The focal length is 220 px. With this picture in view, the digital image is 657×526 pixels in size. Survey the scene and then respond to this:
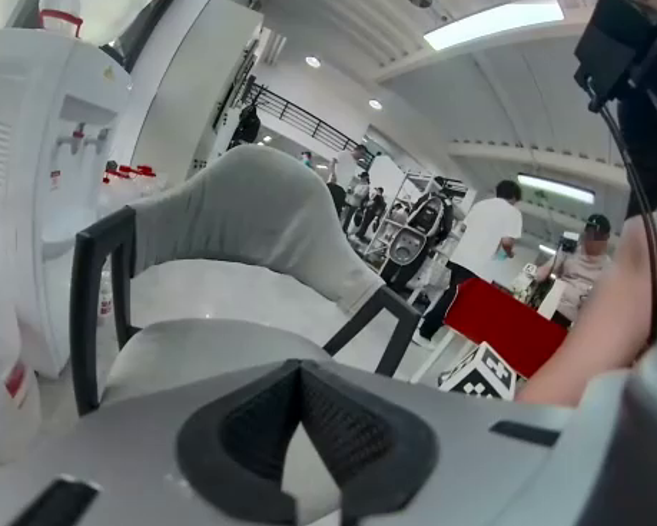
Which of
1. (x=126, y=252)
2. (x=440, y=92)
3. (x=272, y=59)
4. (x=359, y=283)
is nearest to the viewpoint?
(x=126, y=252)

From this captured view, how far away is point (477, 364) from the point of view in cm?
21.3

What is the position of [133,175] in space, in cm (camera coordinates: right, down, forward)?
(-103.7, -47.7, 84.5)

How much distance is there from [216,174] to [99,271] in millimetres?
290

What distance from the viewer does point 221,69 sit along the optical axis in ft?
3.380

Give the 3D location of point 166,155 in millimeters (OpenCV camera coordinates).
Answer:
(-1061, -724, 1112)

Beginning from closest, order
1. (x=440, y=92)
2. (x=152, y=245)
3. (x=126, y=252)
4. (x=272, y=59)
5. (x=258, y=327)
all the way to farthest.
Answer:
(x=126, y=252) < (x=152, y=245) < (x=258, y=327) < (x=440, y=92) < (x=272, y=59)

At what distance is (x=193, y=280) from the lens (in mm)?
1194

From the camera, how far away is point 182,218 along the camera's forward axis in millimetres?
324

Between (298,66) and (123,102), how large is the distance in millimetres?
6398

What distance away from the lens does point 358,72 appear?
7.833ft

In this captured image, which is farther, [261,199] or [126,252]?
[261,199]

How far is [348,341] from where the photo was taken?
516mm

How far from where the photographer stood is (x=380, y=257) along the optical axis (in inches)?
152.62

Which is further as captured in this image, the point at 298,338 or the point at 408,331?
the point at 298,338

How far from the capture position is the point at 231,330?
39.3cm

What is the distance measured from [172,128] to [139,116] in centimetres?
24.9

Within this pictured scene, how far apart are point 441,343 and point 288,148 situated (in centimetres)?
579.8

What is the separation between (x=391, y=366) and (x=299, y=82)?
21.790 feet

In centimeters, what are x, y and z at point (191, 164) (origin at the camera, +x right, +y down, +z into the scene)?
(-93.4, -68.9, 123.2)

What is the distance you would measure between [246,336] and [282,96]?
6.375 meters

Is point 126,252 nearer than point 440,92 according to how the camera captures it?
Yes

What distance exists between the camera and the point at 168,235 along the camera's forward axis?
0.988ft
